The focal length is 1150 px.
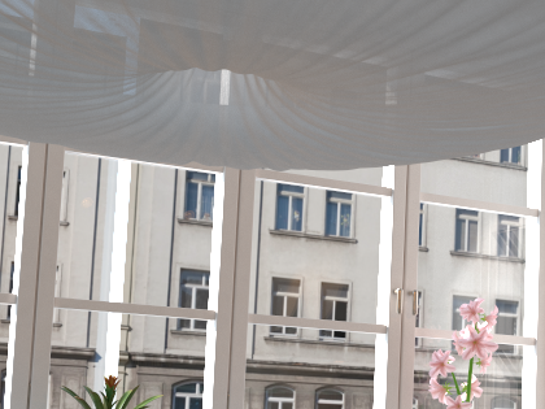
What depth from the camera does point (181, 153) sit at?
6.33 ft

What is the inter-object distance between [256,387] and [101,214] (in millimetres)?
11857

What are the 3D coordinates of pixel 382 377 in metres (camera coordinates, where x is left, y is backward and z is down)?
(-1.81, -18.70, 2.84)

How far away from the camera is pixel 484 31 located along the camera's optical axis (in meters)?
1.31

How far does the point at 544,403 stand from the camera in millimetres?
4542

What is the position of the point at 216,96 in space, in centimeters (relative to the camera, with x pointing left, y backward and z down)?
(8, -174, -16)

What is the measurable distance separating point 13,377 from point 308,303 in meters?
50.4

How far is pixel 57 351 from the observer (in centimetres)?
5638

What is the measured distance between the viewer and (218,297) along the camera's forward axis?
13.4 feet

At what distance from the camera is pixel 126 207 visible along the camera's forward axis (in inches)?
1124

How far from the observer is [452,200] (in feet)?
14.8

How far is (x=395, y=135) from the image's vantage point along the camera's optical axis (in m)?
1.70

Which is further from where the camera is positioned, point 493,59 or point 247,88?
point 247,88

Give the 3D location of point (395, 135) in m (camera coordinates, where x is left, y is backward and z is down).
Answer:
(-0.18, -1.70, -0.10)

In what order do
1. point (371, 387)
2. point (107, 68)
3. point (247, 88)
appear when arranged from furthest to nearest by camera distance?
point (371, 387)
point (247, 88)
point (107, 68)

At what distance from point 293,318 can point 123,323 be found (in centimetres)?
5103

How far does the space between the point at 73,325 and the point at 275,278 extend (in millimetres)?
10395

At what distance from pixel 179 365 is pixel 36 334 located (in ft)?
166

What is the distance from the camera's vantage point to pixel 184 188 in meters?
55.5

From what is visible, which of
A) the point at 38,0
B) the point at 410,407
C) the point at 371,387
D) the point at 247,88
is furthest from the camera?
the point at 371,387

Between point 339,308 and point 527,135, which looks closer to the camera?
point 527,135

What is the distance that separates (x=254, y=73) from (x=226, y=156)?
428 mm

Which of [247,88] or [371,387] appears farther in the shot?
[371,387]
